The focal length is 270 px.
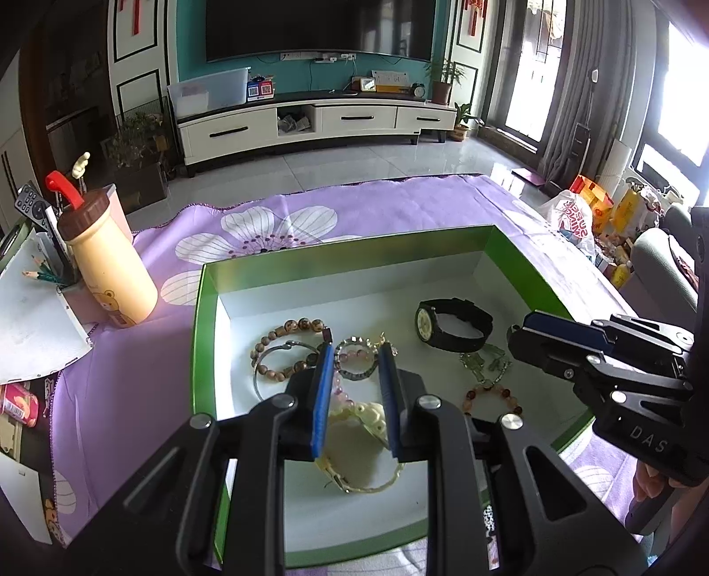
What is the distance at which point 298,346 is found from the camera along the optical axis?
22.3 cm

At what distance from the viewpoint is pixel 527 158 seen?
1980 millimetres

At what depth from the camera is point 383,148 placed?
1789mm

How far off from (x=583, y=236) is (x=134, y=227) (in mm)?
2116

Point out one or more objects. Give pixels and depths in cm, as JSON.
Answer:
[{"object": "box", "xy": [346, 252], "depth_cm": 22.0}]

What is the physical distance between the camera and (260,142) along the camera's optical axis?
1449mm

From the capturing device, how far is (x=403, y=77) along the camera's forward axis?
1.684 metres

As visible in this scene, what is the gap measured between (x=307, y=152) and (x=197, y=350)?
5.825 feet

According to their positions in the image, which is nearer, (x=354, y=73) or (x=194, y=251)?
(x=194, y=251)

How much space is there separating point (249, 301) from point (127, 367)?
5.90 inches

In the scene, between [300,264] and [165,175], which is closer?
[300,264]

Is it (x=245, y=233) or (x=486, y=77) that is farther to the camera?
(x=486, y=77)

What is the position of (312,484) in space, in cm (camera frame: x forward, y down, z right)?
(14.7, 14.0, -2.9)

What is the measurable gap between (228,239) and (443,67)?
2.423 metres

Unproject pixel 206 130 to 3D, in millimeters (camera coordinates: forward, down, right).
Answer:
(1226, -869, -856)

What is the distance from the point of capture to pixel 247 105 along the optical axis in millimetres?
1257

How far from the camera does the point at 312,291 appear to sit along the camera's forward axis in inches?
9.47

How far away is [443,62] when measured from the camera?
1.668m
